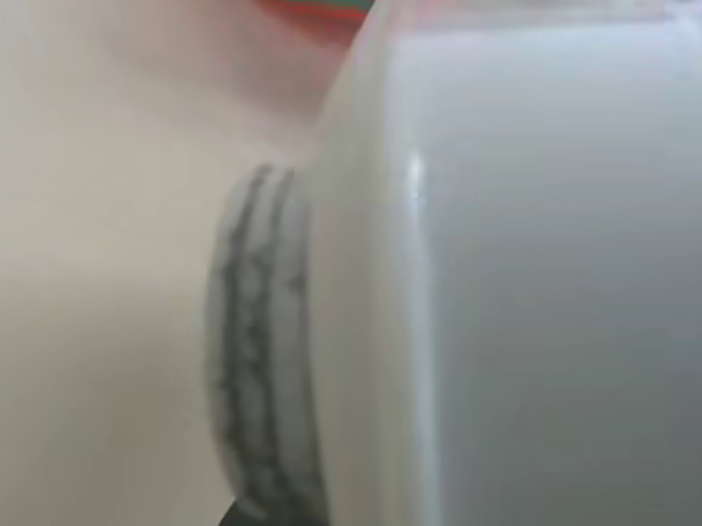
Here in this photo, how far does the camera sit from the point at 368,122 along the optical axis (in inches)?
2.44

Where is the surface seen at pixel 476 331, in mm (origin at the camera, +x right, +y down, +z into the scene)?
(9, 5, 56)

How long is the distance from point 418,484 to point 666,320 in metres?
0.022

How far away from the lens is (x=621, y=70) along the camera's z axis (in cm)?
6.3

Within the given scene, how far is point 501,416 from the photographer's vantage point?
0.056 metres

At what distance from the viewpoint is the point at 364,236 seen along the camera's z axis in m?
0.054

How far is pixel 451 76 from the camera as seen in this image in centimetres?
6.4

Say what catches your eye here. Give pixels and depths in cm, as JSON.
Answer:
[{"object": "white box", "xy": [631, 376], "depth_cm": 5.5}]

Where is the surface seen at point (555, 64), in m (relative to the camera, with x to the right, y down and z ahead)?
(0.017, -0.017, 0.064)

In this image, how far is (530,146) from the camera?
0.196 feet

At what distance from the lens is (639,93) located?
62 mm

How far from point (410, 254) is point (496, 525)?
0.070 feet

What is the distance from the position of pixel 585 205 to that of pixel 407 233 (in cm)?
1.4

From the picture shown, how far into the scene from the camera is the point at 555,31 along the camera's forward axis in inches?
2.67
